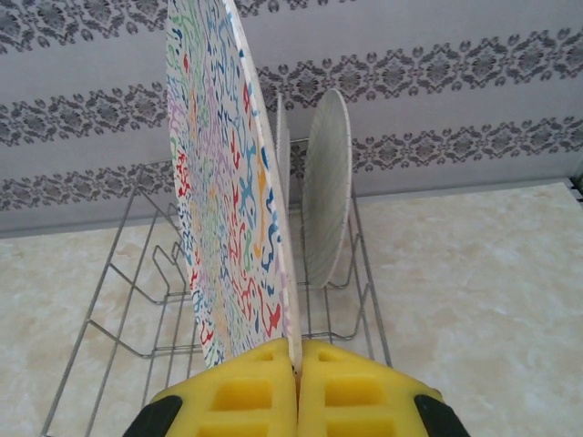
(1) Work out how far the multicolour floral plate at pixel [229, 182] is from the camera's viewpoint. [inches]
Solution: 6.0 inches.
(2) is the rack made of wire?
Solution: Yes, the rack is made of thin metal wire.
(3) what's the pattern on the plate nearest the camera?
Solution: It's covered in small multicoloured squiggly marks on a white background.
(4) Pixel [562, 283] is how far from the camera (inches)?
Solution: 18.5 inches.
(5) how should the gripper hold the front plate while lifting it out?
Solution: Grip the rim firmly, lift straight up
